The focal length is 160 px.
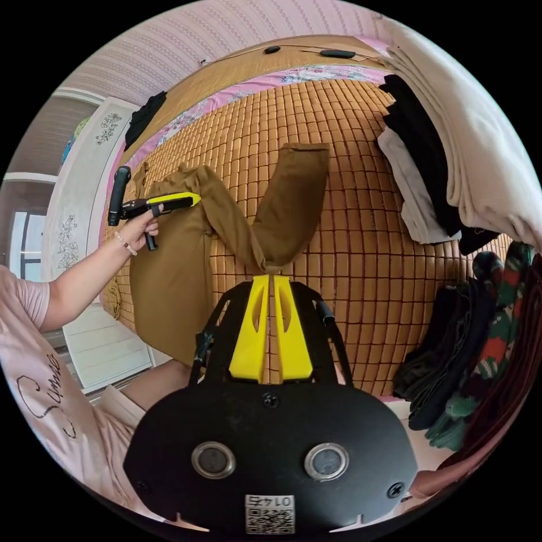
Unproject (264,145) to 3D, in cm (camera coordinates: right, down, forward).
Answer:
(-1.4, -28.4, 27.5)

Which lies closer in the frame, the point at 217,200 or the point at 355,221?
the point at 355,221

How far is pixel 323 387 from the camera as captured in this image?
0.046 m

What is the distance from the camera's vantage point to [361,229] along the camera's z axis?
0.725 ft

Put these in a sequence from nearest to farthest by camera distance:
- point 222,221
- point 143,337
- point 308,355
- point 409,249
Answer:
point 308,355 < point 409,249 < point 222,221 < point 143,337

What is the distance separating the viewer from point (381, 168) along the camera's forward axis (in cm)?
20.0

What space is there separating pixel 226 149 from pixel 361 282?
420mm

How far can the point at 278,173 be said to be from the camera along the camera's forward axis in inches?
10.40

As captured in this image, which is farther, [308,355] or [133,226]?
[133,226]

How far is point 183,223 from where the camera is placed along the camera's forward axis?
0.336 metres

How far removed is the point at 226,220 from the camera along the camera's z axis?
0.976ft

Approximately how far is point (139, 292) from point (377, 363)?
656 mm

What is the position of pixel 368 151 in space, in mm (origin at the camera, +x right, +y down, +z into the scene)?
(182, -232, 204)

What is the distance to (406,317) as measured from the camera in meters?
0.193

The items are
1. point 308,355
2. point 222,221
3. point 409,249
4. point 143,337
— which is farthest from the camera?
point 143,337

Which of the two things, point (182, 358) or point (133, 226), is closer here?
point (133, 226)

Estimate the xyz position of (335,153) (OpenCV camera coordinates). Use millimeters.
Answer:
(120, -228, 229)

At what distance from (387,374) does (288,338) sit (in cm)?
27.6

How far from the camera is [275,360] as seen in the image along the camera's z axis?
28.1 centimetres

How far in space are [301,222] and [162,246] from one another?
1.160 ft

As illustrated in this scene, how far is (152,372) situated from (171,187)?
575 millimetres

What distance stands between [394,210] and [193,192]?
0.426m

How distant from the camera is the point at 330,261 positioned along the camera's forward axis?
239 mm
